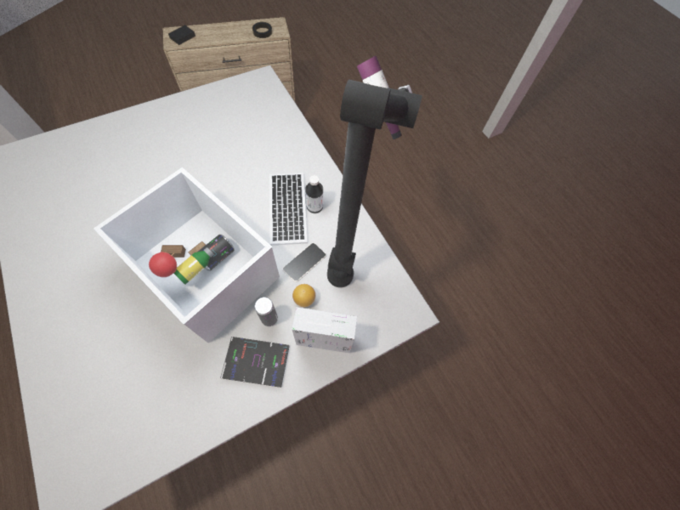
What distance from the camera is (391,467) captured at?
165.8cm

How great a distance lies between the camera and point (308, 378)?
1067 millimetres

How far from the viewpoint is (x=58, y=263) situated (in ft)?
3.898

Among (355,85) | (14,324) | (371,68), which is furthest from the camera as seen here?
(14,324)

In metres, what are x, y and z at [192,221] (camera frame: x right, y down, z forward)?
(-0.523, -0.119, 1.278)

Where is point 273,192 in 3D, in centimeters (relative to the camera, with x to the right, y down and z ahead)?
(-24.7, -23.1, 133.1)

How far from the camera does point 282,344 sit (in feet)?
3.592

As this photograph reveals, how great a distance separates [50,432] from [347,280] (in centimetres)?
92.0

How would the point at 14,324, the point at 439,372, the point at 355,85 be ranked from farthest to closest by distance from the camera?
1. the point at 439,372
2. the point at 14,324
3. the point at 355,85

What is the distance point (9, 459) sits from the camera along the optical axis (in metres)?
1.600

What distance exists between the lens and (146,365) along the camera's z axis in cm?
106.1

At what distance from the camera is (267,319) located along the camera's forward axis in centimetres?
105.3

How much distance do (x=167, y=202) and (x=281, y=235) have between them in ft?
1.233

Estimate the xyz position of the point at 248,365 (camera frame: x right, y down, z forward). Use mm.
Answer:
(-270, 325, 1064)

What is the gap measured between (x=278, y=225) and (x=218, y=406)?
603mm

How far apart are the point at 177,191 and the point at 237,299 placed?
1.331ft

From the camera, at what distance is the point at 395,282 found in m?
1.216

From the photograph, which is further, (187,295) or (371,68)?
(187,295)

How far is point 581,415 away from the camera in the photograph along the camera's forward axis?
179.6 cm

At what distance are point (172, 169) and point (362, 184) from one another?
92.4 centimetres

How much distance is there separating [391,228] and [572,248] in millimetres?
1122

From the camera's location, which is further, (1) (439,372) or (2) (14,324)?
(1) (439,372)

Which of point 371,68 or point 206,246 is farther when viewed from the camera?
point 206,246
